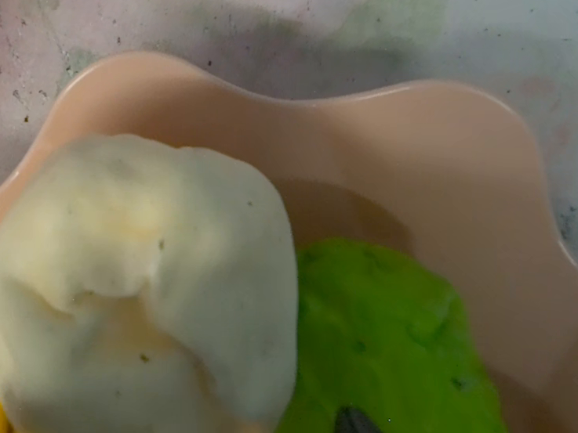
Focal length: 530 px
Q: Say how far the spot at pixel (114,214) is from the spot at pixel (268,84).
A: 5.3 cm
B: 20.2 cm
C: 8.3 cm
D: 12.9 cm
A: D
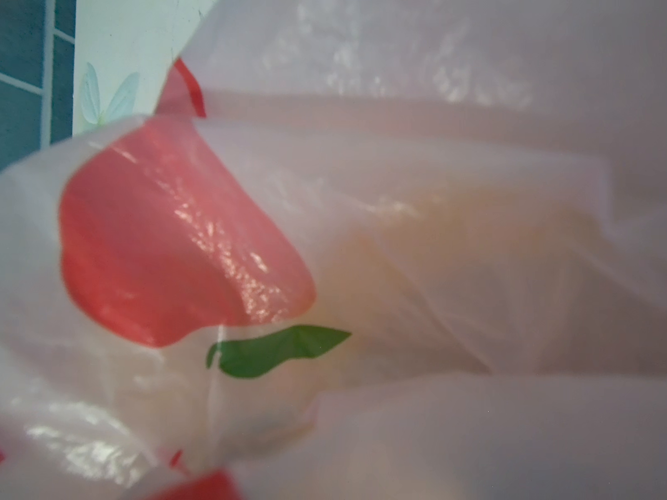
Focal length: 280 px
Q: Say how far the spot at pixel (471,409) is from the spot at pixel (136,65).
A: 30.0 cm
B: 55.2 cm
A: A
